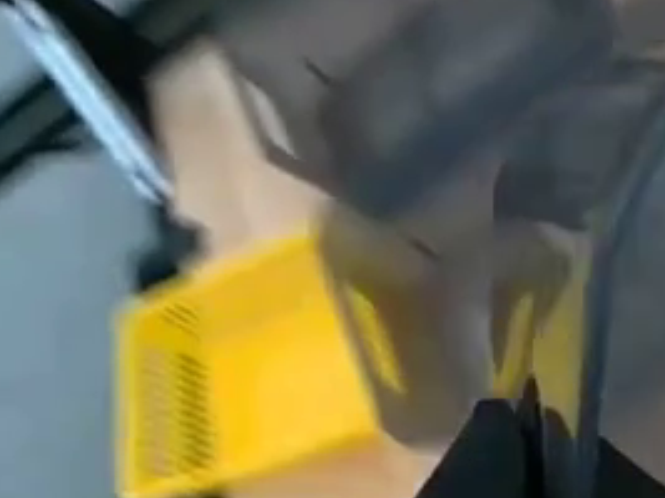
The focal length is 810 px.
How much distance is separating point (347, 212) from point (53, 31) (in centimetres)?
24.7

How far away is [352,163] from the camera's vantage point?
49.8 centimetres

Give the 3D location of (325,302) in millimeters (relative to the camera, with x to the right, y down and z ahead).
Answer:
(-2, 31, 468)

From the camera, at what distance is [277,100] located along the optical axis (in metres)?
0.557

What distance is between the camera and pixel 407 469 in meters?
0.401

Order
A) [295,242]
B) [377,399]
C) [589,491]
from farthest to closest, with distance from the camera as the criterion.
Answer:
1. [295,242]
2. [377,399]
3. [589,491]

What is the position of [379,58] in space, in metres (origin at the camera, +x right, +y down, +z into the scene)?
(0.032, -0.120, 0.519)

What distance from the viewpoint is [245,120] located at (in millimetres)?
569

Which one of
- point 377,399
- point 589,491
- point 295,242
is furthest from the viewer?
point 295,242

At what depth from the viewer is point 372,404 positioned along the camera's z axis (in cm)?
35.7

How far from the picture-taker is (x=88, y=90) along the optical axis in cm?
58.1

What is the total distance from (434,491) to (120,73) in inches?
23.32

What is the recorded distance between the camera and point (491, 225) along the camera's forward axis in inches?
16.71

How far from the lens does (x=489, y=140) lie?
1.466ft

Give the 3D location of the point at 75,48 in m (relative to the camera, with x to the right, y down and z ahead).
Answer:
(-0.170, -0.135, 0.584)

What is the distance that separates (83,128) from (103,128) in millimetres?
85

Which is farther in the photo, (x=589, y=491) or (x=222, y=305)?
(x=222, y=305)

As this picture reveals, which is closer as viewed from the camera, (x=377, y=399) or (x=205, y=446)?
(x=377, y=399)

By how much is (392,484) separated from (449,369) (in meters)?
0.065

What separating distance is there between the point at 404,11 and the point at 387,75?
0.047 meters

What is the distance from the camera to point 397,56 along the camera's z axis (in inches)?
20.14

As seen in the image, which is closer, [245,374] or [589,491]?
[589,491]

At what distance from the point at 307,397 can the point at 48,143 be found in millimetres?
354
